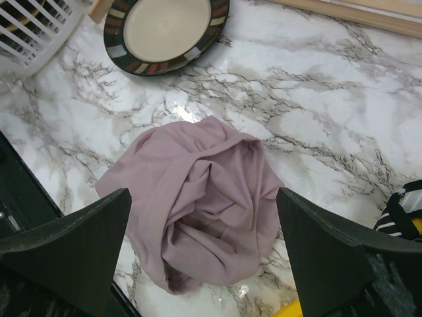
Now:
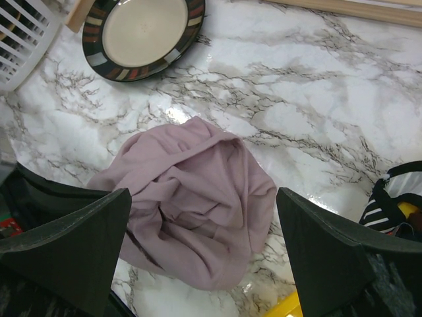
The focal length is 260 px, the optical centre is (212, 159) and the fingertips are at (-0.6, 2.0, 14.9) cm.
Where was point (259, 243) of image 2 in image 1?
[266, 247]
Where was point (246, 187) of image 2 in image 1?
[259, 190]
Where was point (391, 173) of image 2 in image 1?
[407, 188]
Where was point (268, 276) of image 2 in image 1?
[272, 280]
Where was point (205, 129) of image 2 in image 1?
[220, 129]
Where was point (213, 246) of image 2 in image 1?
[223, 245]
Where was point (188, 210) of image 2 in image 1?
[200, 208]
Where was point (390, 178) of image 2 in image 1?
[405, 193]
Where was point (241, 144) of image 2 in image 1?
[260, 146]
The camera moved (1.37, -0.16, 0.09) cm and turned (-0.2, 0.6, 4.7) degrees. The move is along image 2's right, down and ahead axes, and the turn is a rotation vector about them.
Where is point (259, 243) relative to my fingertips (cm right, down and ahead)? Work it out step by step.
In image 1: (266, 247)
Lens distortion: small
Corrected for the turn = (266, 247) rotated by (0.2, -0.6, -4.7) degrees = (270, 241)
Shift in x = 270 - 259 = 11 px
Pixels from centre = 270 - 212 = 58 px
Depth = (focal length * move right - pixels from centre * move ahead) / shift = (260 * 1.37 - 58 * 0.09) / 11 = (356.2 - 5.22) / 11 = 350.98 / 11 = 31.9 cm
Right of the camera = (x - centre x) * depth / focal length = (259 - 212) * 31.9 / 260 = 5.8 cm
Down from the camera = (y - centre y) * depth / focal length = (243 - 159) * 31.9 / 260 = 10.3 cm
Offset = (right, down, depth) - fingertips = (5.8, 10.3, 31.9) - (-0.6, 2.0, 14.9) = (6.4, 8.3, 17.0) cm
Would the fingertips close on that exact spot? no
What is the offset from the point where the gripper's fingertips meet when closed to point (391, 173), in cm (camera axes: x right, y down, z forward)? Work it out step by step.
In image 1: (407, 188)
Lens distortion: small, but the parallax is too slight for a reliable depth
Depth by eye ≈ 25.0 cm
Right of the camera ≈ 17.4 cm
Down from the camera ≈ 1.3 cm
Offset = (right, down, depth) - fingertips = (17.4, 1.3, 25.0) - (-0.6, 2.0, 14.9) = (18.0, -0.7, 10.1) cm
Would the fingertips close on that exact spot? no
